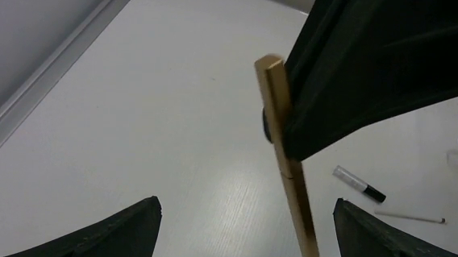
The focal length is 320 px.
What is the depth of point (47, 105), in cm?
46.6
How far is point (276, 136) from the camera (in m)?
0.096
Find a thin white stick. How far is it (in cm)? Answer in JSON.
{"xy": [410, 217], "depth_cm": 49.8}
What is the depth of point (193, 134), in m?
0.491
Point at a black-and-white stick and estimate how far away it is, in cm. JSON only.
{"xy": [360, 184], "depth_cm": 50.7}
